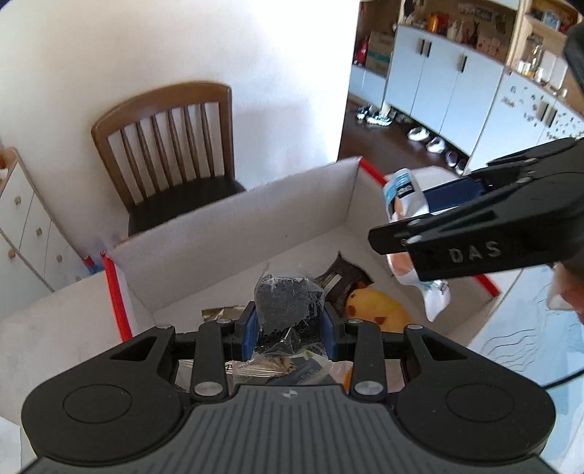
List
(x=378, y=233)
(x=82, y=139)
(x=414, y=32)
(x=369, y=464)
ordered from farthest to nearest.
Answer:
(x=414, y=32)
(x=82, y=139)
(x=378, y=233)
(x=369, y=464)

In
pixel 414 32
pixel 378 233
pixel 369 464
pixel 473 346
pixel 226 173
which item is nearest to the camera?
pixel 369 464

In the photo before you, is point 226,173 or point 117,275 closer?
point 117,275

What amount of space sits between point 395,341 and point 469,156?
2.221 meters

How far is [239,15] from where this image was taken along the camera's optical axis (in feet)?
2.024

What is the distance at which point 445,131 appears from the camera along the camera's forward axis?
5.915ft

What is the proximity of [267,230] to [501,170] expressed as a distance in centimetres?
22.7

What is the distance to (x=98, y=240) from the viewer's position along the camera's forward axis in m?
0.915

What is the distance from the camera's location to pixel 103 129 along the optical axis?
608 millimetres

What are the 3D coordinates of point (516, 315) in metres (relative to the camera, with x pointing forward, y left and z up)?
(0.281, -0.330, -0.107)

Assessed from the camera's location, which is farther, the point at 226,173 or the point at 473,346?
the point at 226,173

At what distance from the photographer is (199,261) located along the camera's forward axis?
26.4 cm

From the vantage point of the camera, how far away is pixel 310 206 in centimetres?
30.0

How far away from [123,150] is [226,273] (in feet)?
2.284

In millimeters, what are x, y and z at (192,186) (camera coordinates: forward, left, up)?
(918, 342, 200)

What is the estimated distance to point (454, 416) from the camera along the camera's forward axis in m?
0.044

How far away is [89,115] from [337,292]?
854mm

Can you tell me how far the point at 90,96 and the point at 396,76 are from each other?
90.69 inches

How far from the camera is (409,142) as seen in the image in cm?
212.4

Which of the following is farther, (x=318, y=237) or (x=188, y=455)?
(x=318, y=237)

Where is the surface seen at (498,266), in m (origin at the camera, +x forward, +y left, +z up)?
(0.074, -0.073, -0.008)

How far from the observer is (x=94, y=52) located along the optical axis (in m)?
0.472

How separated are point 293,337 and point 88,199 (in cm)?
98.9
